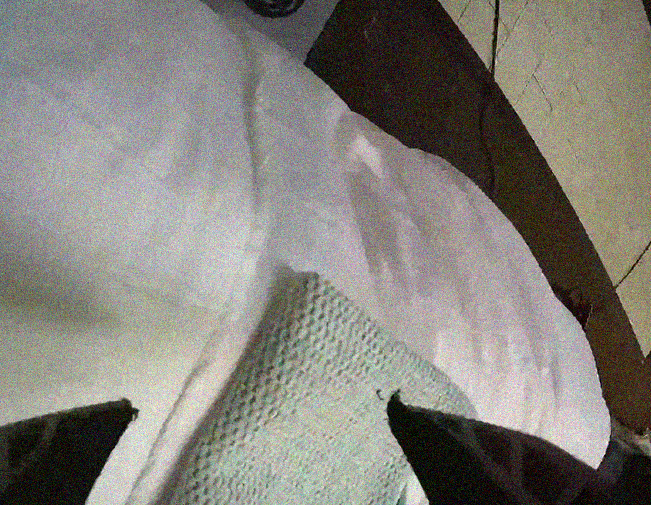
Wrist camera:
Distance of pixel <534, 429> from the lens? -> That's 0.37 metres.
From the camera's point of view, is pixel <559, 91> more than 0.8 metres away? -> yes
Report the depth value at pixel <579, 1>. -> Close to 1.28 metres.
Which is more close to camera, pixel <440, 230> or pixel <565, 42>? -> I'd say pixel <440, 230>.
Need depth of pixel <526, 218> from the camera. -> I'd say 1.59 metres.
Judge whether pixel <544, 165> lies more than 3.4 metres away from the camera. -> no
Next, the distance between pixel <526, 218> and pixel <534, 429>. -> It comes to 1.37 metres.
